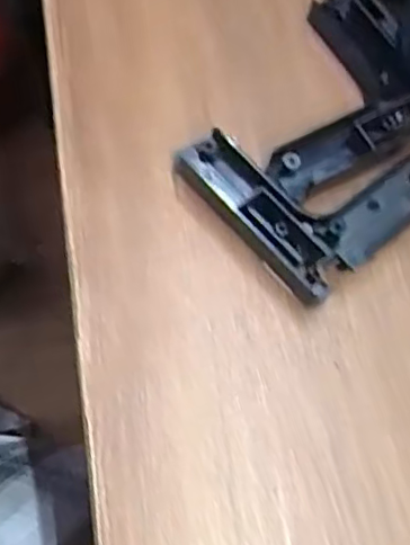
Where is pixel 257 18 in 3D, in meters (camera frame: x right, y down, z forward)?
(0.021, -0.102, 0.285)

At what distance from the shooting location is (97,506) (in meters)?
0.200

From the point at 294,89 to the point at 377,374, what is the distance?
0.118 m

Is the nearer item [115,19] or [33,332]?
[115,19]

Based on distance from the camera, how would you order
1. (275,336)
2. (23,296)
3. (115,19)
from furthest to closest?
(23,296) > (115,19) > (275,336)

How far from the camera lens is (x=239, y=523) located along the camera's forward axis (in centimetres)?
20.1

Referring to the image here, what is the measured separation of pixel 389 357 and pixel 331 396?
2.4 centimetres

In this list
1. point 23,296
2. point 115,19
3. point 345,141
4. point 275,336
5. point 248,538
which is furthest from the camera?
point 23,296

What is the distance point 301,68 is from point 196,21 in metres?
0.046

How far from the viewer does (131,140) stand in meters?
0.259

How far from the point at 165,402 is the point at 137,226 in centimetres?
6.5

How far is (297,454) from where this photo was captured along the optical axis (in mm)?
213

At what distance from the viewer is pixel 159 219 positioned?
24.3 cm

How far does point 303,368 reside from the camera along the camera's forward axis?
225 millimetres

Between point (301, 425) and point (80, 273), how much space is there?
0.295 ft

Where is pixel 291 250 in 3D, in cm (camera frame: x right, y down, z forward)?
(2.9, -0.7, 23.6)

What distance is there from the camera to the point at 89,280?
230 mm

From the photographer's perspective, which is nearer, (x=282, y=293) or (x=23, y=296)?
(x=282, y=293)

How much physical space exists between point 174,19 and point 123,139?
58mm

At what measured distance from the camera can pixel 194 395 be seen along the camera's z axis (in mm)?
218

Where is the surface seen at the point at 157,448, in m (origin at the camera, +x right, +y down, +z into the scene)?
(-0.015, 0.056, 0.209)

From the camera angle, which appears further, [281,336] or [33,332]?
[33,332]

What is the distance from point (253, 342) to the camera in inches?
8.92
